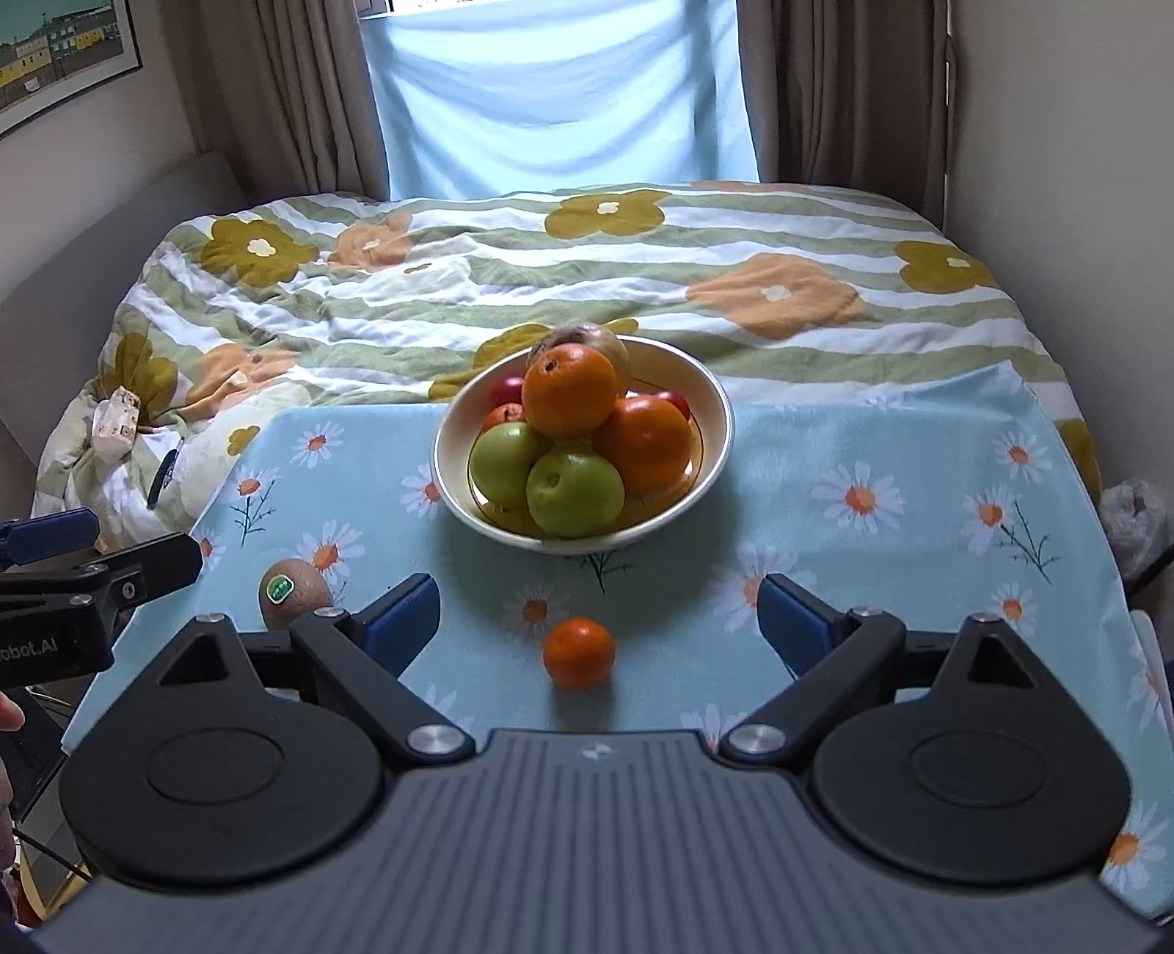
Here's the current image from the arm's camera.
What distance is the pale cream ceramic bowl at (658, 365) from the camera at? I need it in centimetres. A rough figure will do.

Approximately 40 cm.

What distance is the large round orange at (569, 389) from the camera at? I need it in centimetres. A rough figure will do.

Approximately 30 cm.

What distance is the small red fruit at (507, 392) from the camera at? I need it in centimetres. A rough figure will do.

Approximately 40 cm.

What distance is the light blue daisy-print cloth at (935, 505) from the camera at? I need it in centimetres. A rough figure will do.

Approximately 31 cm.

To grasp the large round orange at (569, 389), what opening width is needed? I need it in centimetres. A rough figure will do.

Roughly 5 cm.

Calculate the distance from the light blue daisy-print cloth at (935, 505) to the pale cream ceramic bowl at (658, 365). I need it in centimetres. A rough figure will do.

Estimated: 22 cm.

